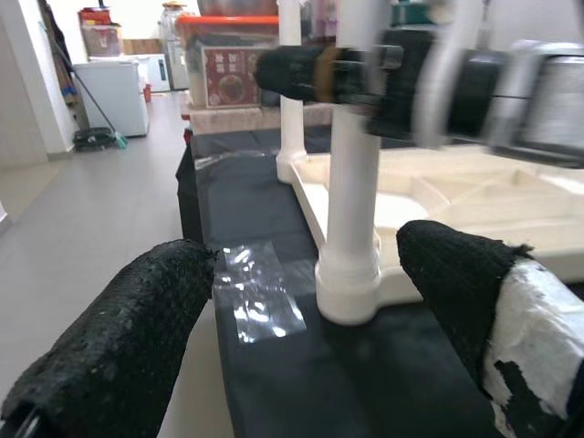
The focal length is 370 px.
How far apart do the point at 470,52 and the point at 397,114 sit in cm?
4.1

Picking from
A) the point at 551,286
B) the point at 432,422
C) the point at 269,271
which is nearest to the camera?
the point at 551,286

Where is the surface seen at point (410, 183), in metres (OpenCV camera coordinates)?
(0.158, -0.045, 0.513)

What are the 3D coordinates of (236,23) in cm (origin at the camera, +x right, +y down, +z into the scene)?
(-18.0, -59.3, 114.2)

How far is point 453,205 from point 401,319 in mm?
193

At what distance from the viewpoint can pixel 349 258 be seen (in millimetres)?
294

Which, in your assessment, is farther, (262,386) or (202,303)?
(262,386)

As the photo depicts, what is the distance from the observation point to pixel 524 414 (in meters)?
0.064

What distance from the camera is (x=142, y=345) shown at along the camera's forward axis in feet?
0.216

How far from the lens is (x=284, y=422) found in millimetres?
227

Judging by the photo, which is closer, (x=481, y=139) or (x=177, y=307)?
(x=177, y=307)

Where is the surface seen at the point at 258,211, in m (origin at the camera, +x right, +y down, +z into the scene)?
(-0.050, -0.007, 0.510)

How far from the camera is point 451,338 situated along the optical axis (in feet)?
0.273

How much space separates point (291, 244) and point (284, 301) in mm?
105

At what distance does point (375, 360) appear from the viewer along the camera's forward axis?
0.269 meters

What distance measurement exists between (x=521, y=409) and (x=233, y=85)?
125.7 centimetres

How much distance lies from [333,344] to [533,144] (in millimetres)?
193

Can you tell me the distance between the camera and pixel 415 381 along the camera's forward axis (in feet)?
0.827

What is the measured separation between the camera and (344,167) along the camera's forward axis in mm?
264

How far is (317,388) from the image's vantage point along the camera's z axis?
249 millimetres

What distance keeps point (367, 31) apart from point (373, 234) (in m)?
0.148

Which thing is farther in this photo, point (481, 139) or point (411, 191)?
point (411, 191)

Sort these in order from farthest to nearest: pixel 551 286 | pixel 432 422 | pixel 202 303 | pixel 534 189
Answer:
1. pixel 534 189
2. pixel 432 422
3. pixel 202 303
4. pixel 551 286
